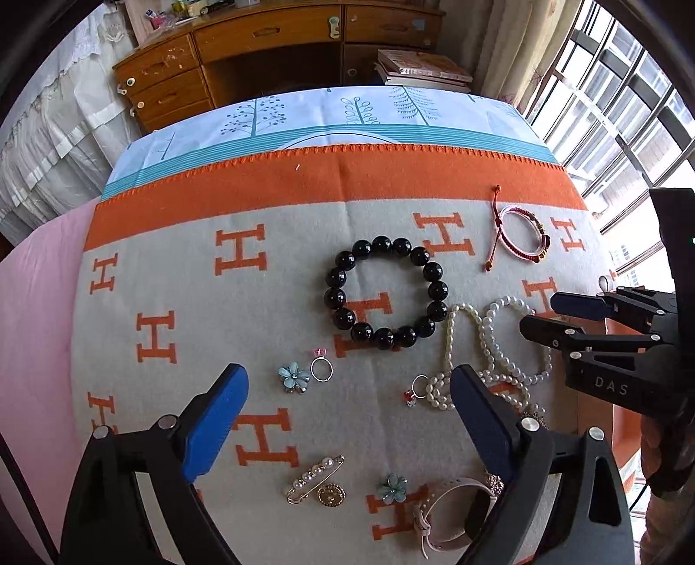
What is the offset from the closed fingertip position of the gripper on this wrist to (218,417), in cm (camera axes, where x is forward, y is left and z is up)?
(-4.8, 4.6, -1.0)

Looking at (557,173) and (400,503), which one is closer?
(400,503)

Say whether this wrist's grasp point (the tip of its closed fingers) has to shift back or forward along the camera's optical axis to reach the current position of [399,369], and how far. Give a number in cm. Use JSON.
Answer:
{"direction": "forward", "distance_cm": 5.0}

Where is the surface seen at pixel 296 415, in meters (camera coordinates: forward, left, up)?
(0.169, 0.034, -0.083)

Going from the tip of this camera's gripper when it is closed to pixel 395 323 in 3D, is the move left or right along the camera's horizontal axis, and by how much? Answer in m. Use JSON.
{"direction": "right", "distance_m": 0.036}

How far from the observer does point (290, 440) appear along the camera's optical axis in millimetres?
163

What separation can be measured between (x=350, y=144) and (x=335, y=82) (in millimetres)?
902

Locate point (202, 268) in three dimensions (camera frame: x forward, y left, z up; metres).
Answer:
(0.201, 0.120, 0.022)

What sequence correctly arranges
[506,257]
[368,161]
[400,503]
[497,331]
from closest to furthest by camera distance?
[400,503], [497,331], [506,257], [368,161]

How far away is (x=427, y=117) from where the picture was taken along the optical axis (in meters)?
0.274

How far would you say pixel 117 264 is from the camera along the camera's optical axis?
0.202 metres

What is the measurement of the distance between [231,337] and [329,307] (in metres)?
0.076

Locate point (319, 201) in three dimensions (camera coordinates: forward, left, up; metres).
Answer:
(0.223, 0.023, 0.082)

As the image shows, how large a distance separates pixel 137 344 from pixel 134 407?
0.056 meters

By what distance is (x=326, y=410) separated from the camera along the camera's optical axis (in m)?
0.170

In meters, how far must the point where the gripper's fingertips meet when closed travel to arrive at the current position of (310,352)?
0.058

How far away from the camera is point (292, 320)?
0.623 ft

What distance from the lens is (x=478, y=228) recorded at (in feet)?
0.720

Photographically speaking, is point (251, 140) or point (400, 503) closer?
point (400, 503)

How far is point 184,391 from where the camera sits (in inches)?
6.68

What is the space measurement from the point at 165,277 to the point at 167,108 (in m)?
1.010

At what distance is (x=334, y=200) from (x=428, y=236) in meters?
0.087

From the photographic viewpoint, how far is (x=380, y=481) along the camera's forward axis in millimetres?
154

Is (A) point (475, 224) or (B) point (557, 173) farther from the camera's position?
(B) point (557, 173)

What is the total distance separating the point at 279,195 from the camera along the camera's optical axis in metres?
0.225

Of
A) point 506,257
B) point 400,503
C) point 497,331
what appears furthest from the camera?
point 506,257

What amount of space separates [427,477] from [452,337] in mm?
108
